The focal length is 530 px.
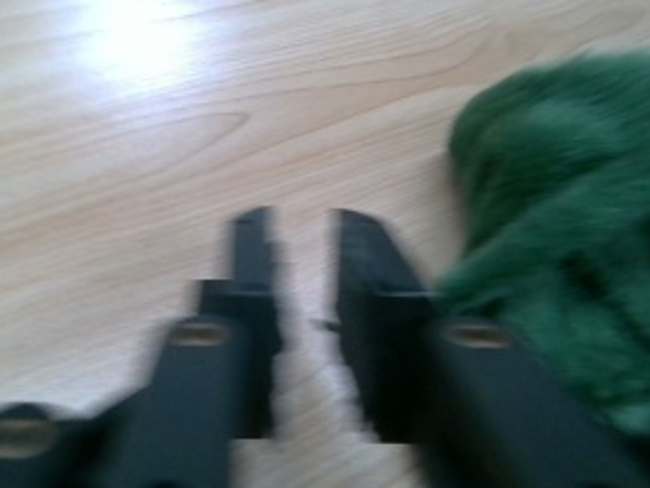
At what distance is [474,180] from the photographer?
5.64 inches

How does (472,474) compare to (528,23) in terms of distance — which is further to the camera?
(528,23)

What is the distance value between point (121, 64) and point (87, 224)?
0.197 feet

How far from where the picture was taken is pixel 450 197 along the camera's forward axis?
6.23 inches

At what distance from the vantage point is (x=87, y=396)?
11.1cm

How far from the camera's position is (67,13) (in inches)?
6.65

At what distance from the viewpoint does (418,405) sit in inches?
3.18

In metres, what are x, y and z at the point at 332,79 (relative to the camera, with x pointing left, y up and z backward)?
(-0.002, 0.053, -0.175)

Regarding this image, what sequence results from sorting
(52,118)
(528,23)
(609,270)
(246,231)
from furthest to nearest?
1. (528,23)
2. (52,118)
3. (609,270)
4. (246,231)

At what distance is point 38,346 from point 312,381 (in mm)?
63

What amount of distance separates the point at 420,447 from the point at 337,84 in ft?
0.408

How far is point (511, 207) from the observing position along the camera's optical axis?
0.123 m

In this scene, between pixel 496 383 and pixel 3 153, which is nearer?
pixel 496 383

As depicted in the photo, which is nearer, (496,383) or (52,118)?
(496,383)

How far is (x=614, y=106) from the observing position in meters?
0.138

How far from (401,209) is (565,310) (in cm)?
4.9

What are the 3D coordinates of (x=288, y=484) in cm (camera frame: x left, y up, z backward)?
(0.8, -5.0, -11.1)

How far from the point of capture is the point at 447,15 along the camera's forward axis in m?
0.202

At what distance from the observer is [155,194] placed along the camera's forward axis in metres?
0.140

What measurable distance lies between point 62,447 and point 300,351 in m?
0.069

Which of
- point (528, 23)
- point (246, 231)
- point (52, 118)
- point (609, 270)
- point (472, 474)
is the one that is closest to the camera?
point (472, 474)

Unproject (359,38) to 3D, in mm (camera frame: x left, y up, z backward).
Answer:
(-11, 71, -187)

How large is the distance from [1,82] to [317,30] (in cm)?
10.5
